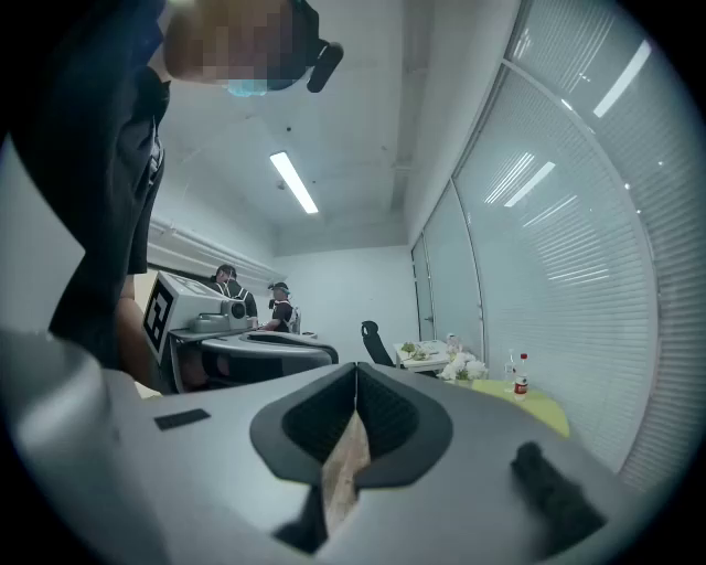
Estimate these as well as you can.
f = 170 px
[request] The spot at 498,254 or the ceiling light at 295,183, farther from camera?
[reply] The ceiling light at 295,183
[request] Which is nearer in depth, the spot at 266,238 or the spot at 295,206?
[reply] The spot at 295,206
[request] Work out whether the spot at 235,172 or the spot at 324,321 is the more distant one.
[reply] The spot at 324,321
[request] Which is more close to camera, the spot at 495,348 or the spot at 441,304?
[reply] The spot at 495,348
